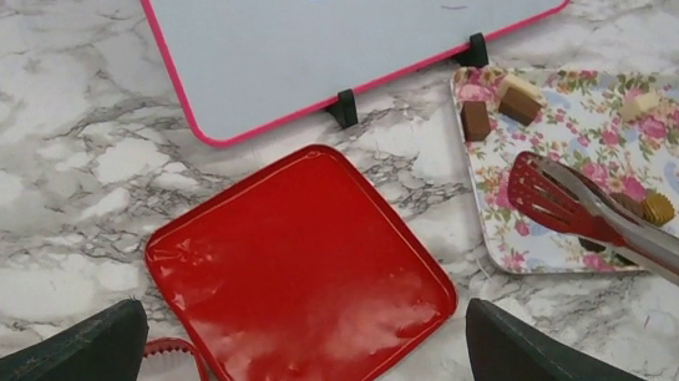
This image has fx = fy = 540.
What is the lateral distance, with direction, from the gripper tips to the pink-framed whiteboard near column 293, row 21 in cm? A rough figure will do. 2 to the left
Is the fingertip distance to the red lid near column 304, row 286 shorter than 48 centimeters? yes
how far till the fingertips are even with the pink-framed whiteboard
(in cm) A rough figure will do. 33
